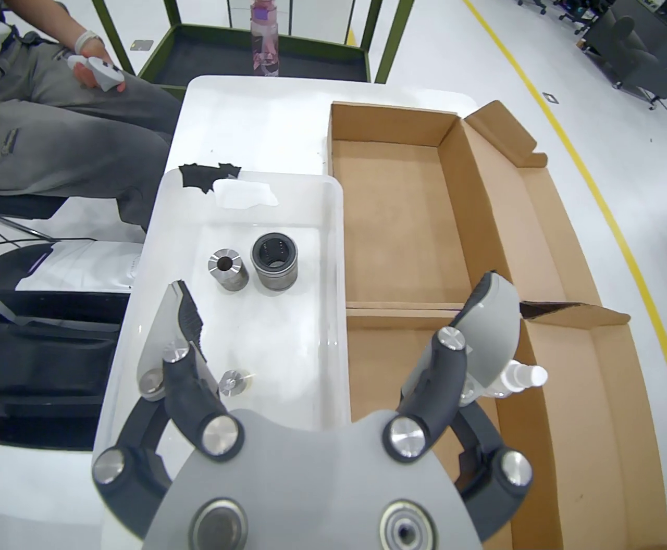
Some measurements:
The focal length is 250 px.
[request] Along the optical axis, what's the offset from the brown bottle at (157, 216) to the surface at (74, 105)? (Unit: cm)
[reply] No brown bottle in view, so I can't say.
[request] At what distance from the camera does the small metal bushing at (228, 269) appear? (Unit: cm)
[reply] 30.0 cm.
